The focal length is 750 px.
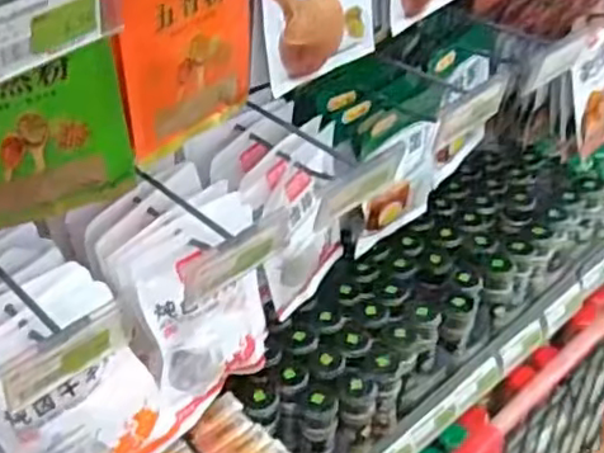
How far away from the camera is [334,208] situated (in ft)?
2.094

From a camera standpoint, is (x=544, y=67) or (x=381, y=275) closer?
(x=544, y=67)

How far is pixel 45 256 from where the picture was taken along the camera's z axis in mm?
588

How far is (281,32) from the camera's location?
23.51 inches

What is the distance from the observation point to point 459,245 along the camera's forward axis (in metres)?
0.970

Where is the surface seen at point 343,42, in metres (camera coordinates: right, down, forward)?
(0.035, -0.159, 0.654)

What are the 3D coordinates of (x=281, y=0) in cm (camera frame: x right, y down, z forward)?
(-1.6, -17.7, 58.2)

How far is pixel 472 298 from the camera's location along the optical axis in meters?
0.910

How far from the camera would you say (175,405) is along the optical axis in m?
0.642

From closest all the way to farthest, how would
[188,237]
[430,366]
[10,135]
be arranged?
[10,135] → [188,237] → [430,366]

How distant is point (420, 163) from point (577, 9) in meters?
0.275

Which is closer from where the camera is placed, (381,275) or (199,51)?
(199,51)

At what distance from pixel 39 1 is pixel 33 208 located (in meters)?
0.173

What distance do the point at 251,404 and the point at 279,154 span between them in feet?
0.859

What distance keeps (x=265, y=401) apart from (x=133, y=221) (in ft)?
0.871

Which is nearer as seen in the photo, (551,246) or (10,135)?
(10,135)

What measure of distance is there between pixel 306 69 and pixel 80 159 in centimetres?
23.7

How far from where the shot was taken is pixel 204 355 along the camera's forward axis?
640 mm

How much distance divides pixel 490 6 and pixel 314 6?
1.301ft

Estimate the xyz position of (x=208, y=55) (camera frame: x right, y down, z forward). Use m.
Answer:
(-0.067, -0.123, 0.529)

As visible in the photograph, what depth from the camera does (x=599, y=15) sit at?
905 millimetres

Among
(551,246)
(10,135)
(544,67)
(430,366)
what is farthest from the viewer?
(551,246)

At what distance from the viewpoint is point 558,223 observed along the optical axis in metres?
1.012
